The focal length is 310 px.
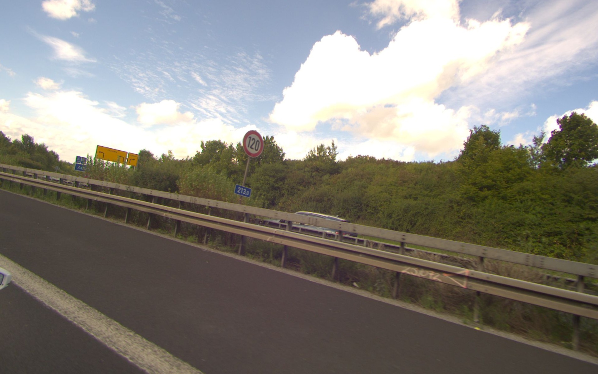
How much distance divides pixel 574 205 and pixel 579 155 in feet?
25.2

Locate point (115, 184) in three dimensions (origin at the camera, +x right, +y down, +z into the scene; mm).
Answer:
(-6690, -361, 11103)

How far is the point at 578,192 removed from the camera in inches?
963

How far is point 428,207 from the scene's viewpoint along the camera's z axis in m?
30.2

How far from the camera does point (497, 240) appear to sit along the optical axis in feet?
86.8

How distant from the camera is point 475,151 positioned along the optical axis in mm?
30506

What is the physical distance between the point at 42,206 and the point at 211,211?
22.5 feet

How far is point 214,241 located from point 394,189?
30007 mm

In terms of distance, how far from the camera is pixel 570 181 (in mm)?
25501

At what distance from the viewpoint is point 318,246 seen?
654 cm

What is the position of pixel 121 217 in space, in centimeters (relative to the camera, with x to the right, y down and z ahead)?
(-734, 87, 1260)

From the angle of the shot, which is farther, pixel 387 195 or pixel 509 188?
pixel 387 195

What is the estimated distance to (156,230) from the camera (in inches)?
408

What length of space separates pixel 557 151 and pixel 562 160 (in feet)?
4.13

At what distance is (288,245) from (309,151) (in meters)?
45.2

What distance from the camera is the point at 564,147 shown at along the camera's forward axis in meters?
28.6

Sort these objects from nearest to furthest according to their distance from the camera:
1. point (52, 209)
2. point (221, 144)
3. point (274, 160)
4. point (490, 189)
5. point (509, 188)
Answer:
point (52, 209) → point (509, 188) → point (490, 189) → point (274, 160) → point (221, 144)

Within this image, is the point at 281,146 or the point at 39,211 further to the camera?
the point at 281,146

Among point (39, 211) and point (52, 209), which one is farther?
point (52, 209)

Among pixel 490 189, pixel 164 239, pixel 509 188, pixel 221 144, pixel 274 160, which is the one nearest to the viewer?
pixel 164 239

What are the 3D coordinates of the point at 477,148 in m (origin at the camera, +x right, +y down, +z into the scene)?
(17.90, -4.51, 30.99)

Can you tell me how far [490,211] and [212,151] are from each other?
53.5 meters

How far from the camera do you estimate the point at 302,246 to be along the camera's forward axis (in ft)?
21.9
